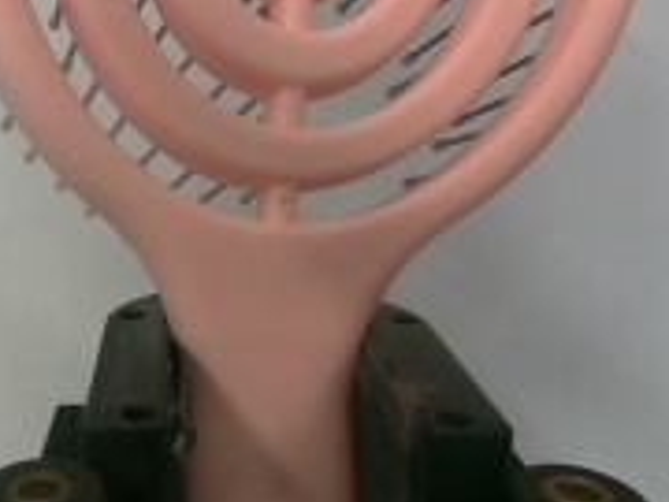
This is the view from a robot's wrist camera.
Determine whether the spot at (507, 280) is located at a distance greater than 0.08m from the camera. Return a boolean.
true

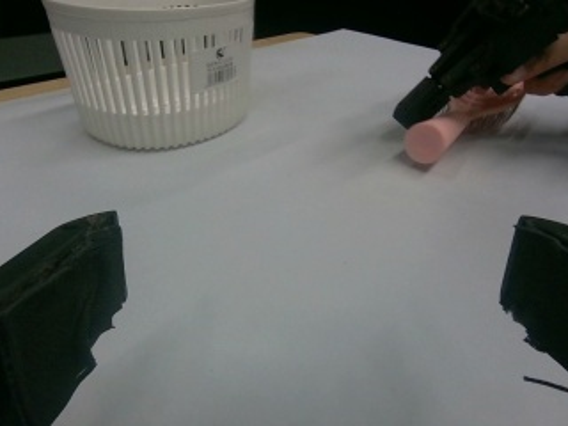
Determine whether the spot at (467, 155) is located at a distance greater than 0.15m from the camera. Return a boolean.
true

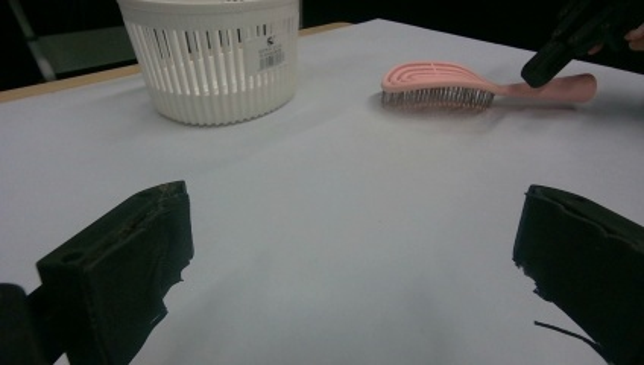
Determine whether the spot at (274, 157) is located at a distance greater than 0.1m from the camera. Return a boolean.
true

